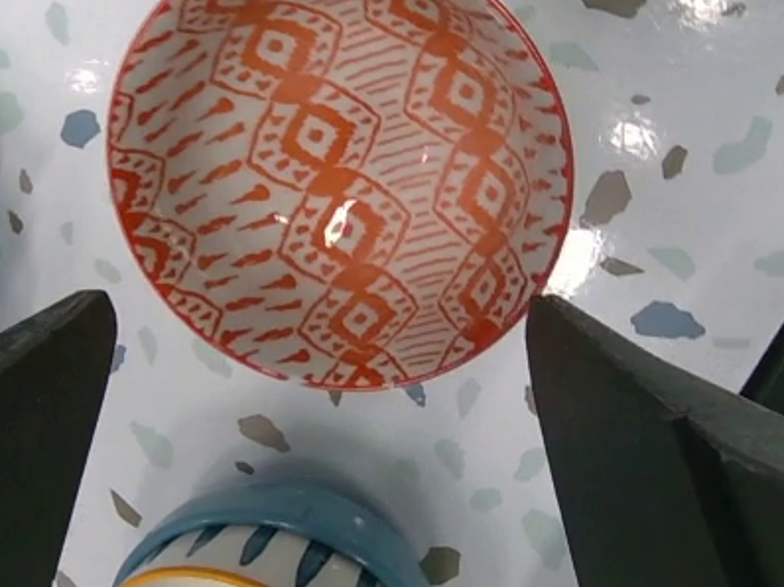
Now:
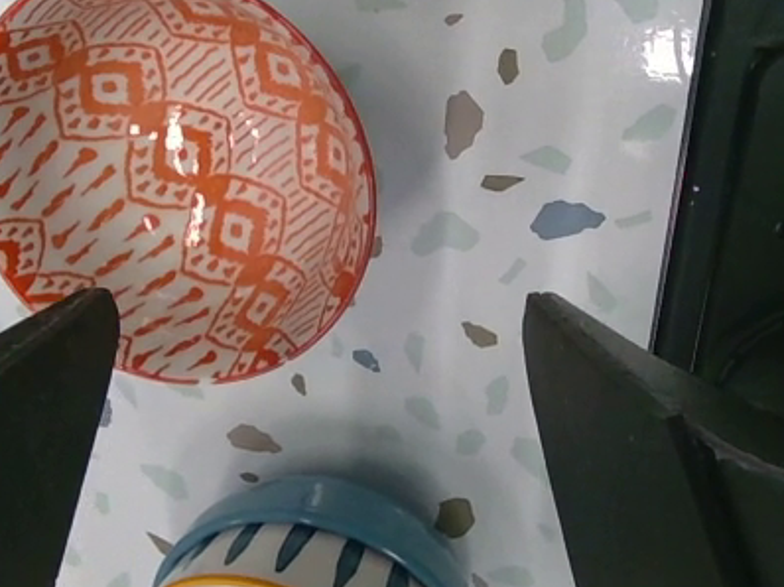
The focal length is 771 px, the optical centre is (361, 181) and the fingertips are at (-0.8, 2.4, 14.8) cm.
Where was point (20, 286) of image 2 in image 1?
[129, 223]
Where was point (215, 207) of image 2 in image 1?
[330, 199]
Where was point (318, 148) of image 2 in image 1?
[468, 180]
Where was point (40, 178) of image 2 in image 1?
[178, 115]
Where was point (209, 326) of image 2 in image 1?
[301, 321]
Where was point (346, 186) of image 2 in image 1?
[494, 230]
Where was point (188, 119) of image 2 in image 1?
[337, 103]
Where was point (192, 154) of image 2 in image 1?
[327, 139]
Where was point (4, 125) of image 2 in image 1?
[174, 52]
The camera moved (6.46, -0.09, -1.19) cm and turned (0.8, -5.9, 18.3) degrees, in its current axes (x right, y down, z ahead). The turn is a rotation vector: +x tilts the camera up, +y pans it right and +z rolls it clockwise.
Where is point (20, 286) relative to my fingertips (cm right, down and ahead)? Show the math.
Same point in image 1: (129, 223)
Lens distortion: small
With the camera's turn undone = (129, 223) rotated by (-0.8, 5.9, -18.3) degrees = (237, 289)
Parallax in x = 237 − 20 = 217 px
Pixels from centre = 237 − 361 = -124 px
Depth = (focal length × move right − pixels from centre × move ahead) / parallax = (771 × 6.46 − (-124) × (-1.19)) / 217 = (4980.66 − 147.56) / 217 = 4833.1 / 217 = 22.3 cm
Right of the camera = (x − centre x) × depth / focal length = (20 − 361) × 22.3 / 771 = -9.9 cm
Down from the camera = (y − centre y) × depth / focal length = (286 − 181) × 22.3 / 771 = 3.0 cm
From the fingertips = (right, down, depth) − fingertips = (-9.9, 3.0, 22.3) − (-0.8, 2.4, 14.8) = (-9.1, 0.6, 7.5) cm
If I closed now, would that point be between the fingertips? no
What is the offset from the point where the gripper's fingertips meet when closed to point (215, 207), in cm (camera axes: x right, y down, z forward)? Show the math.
Same point in image 1: (330, 199)
Lens distortion: small
With the camera's turn undone = (330, 199) rotated by (-0.8, 5.9, -18.3) degrees = (417, 206)
Parallax in x = 417 − 215 = 202 px
Pixels from centre = 417 − 361 = 56 px
Depth = (focal length × move right − pixels from centre × move ahead) / parallax = (771 × 6.46 − 56 × (-1.19)) / 202 = (4980.66 − (-66.64)) / 202 = 5047.3 / 202 = 25.0 cm
Right of the camera = (x − centre x) × depth / focal length = (215 − 361) × 25.0 / 771 = -4.7 cm
Down from the camera = (y − centre y) × depth / focal length = (207 − 181) × 25.0 / 771 = 0.8 cm
From the fingertips = (right, down, depth) − fingertips = (-4.7, 0.8, 25.0) − (-0.8, 2.4, 14.8) = (-3.9, -1.6, 10.2) cm
If I closed now, would that point be between the fingertips? no
